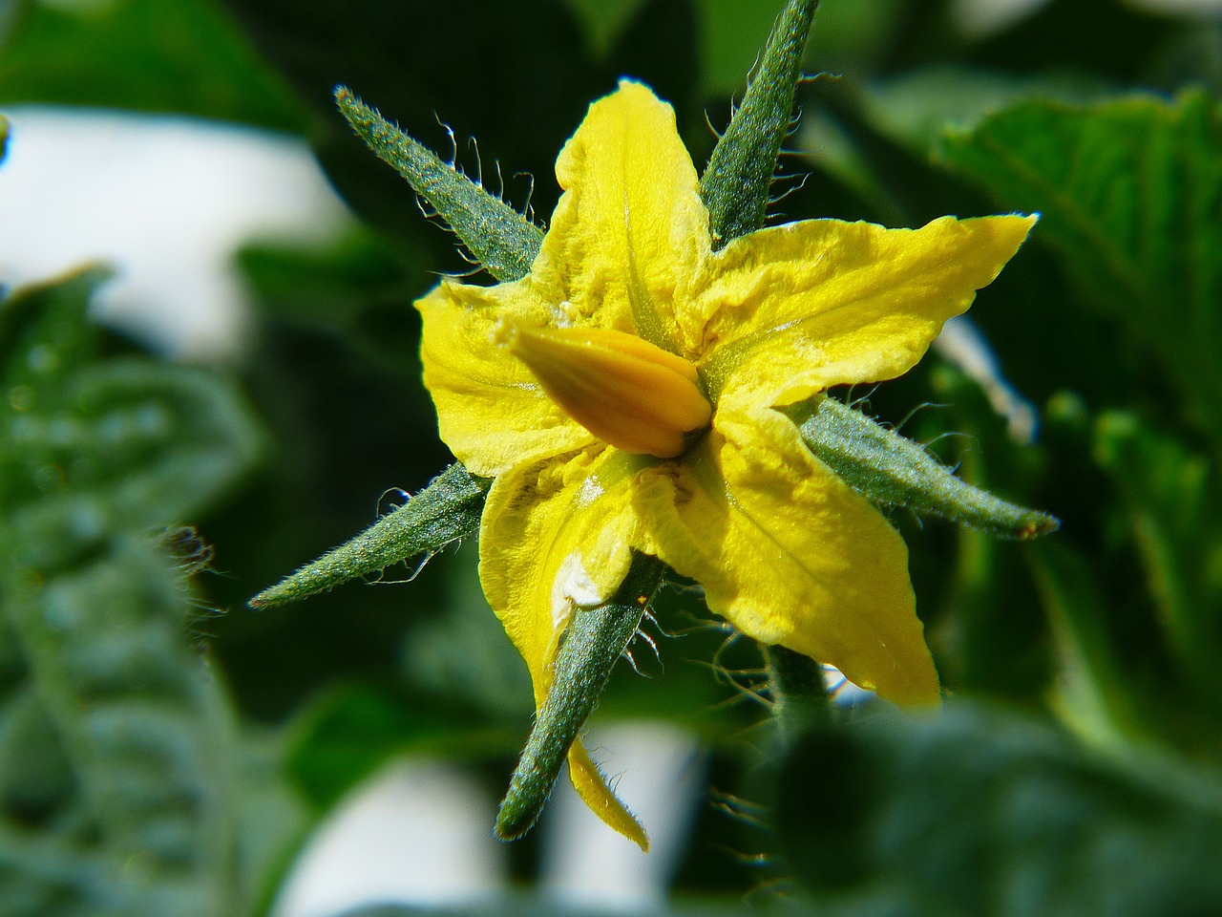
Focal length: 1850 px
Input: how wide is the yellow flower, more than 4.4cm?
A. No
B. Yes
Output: A
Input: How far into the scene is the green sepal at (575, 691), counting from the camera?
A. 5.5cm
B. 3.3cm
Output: A
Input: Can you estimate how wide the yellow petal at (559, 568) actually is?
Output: 0.5cm
